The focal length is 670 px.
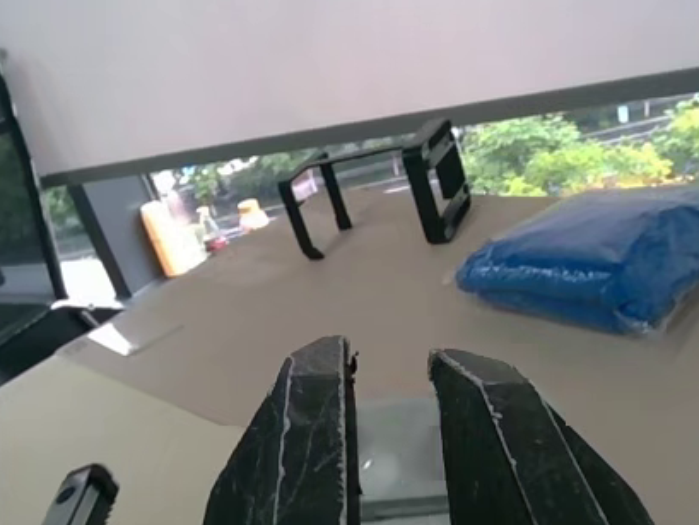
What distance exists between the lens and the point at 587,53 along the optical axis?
0.788m

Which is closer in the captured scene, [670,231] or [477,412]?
[477,412]

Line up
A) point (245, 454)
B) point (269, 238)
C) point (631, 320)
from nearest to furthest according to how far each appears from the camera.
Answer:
point (245, 454), point (631, 320), point (269, 238)

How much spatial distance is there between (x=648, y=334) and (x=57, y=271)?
96.3 cm

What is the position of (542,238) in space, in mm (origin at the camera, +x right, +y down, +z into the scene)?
(133, -16, 459)

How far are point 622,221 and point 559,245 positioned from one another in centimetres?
4.6

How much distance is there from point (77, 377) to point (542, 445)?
23.05 inches

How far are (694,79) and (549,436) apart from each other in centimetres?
78.8

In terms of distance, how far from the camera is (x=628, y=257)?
0.403m

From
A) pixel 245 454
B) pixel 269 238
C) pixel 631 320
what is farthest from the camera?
pixel 269 238

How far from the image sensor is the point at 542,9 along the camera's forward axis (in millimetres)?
792

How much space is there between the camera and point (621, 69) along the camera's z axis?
775mm

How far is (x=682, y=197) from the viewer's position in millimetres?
452

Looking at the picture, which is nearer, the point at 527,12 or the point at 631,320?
the point at 631,320

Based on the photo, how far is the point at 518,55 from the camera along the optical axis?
0.832m

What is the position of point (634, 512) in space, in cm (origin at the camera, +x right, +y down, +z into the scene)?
(2.7, 2.4, 6.3)

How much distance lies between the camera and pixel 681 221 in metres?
0.428

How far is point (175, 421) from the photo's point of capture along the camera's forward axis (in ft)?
1.541

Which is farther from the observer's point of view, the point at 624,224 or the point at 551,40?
the point at 551,40

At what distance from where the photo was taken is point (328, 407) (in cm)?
7.3

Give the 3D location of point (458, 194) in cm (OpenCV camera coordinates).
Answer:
(10.6, -6.6, 65.1)

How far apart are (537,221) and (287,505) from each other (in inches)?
18.27
